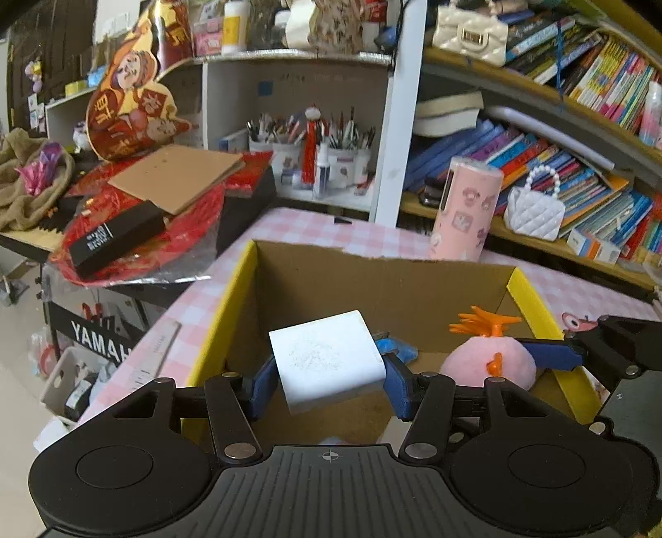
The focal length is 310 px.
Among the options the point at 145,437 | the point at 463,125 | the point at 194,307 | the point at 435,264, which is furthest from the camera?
the point at 463,125

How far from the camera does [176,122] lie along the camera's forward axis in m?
0.554

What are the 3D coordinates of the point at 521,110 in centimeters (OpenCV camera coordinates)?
(37.9, -35.2, 45.8)

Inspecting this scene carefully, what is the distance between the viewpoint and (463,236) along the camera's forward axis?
1.387ft

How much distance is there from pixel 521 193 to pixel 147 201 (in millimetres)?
653

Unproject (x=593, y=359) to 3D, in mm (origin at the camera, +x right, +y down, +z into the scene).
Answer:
(144, 41, 121)

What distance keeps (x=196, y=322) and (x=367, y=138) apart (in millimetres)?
582

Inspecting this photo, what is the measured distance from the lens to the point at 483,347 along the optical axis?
0.158m

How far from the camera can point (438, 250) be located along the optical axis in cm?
45.8

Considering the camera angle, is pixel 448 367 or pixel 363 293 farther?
pixel 363 293

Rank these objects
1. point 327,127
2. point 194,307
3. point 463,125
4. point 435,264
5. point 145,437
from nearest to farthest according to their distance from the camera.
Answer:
point 145,437 < point 435,264 < point 194,307 < point 463,125 < point 327,127

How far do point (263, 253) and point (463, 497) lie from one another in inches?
9.06

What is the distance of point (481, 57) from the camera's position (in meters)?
0.353

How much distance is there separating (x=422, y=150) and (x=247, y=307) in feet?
1.617

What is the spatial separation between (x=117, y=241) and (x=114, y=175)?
30.5cm

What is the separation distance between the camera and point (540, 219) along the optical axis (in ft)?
1.613

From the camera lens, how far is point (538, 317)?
0.210 meters

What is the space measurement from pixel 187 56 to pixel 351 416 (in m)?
0.743

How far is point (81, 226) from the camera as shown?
1.379 feet

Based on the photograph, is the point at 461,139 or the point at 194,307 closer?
the point at 194,307

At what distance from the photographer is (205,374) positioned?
0.145 meters

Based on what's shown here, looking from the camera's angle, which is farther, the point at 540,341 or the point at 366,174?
the point at 366,174

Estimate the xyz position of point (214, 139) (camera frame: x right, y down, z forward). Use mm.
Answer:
(-276, -343, 627)
